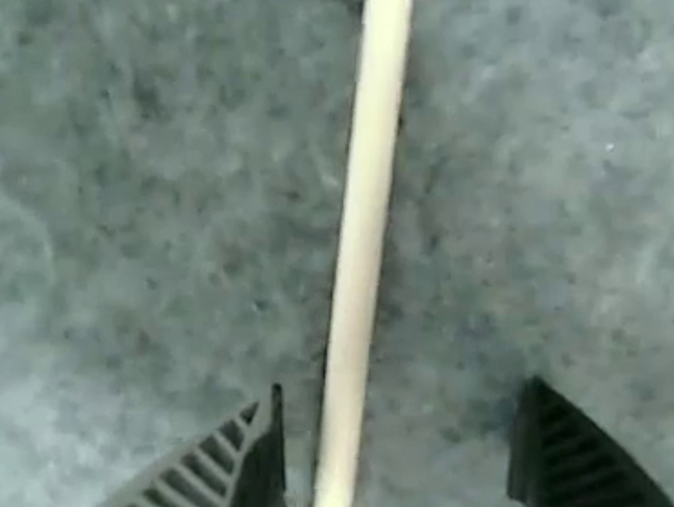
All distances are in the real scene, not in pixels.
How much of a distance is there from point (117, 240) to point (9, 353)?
29 mm

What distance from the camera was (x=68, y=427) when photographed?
0.15 m

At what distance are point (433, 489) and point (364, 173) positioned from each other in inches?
2.31

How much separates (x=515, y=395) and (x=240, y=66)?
7.1cm

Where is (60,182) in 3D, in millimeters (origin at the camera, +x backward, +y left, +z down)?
(-137, 45, -12)

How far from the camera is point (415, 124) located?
0.427ft

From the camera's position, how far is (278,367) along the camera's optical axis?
0.466 ft

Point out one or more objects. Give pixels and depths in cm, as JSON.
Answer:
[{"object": "grey carpet", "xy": [22, 124], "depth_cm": 13.5}]

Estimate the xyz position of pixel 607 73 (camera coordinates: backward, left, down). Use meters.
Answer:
(-0.126, -0.042, -0.028)

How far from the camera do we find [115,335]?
5.61 inches

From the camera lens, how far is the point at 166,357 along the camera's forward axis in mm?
143

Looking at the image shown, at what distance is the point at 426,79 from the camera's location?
0.13 meters

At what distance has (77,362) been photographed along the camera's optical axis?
144 mm

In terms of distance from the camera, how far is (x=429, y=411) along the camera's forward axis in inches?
5.58
